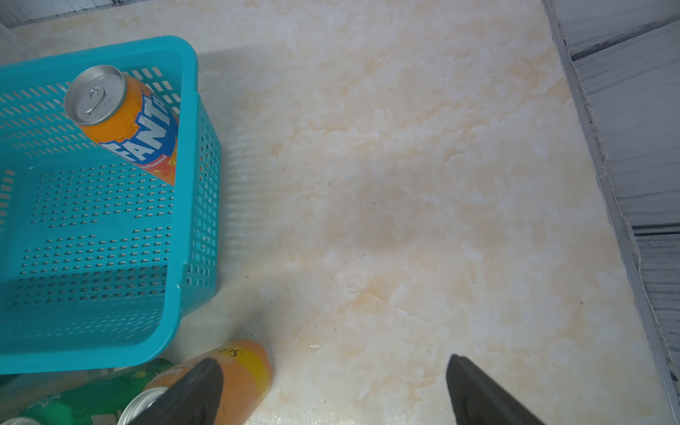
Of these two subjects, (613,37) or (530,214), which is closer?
(530,214)

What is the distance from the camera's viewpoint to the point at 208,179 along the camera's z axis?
244mm

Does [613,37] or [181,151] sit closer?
[181,151]

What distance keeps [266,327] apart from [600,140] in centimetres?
41.1

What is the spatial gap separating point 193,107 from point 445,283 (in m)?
0.28

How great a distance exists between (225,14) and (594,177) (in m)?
0.52

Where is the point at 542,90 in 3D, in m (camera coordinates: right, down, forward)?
(0.241, -0.146, 0.277)

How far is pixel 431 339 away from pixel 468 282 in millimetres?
66

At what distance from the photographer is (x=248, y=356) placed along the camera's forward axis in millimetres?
221

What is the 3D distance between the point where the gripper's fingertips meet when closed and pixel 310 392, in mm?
183

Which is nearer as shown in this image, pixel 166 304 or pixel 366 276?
pixel 166 304

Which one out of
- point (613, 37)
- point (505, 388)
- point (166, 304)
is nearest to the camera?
point (166, 304)

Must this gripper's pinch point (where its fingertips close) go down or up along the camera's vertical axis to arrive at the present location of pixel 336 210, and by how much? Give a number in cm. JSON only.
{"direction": "up", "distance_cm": 6.6}

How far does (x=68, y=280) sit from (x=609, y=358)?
0.59 metres

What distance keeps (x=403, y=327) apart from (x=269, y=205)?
0.20m

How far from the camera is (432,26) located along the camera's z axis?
311mm

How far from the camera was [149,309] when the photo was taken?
0.26 meters

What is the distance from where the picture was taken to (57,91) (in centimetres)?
25.4

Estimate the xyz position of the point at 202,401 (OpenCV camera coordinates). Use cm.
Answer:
(-4.5, 5.6, 8.0)

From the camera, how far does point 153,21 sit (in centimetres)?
37.5

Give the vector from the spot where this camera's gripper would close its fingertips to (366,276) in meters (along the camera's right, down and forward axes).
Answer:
(0.033, 0.001, 0.162)

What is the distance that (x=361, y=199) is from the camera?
0.27m

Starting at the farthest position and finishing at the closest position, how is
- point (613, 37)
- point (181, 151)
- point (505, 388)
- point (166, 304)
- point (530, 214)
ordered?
point (613, 37)
point (530, 214)
point (505, 388)
point (181, 151)
point (166, 304)

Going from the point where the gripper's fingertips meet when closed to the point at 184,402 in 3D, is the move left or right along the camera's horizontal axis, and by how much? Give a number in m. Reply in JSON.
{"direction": "left", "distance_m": 0.046}

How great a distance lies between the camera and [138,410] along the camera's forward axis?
14.7 cm

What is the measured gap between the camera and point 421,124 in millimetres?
285

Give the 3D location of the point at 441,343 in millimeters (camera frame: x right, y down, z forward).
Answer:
(105, 110, 236)
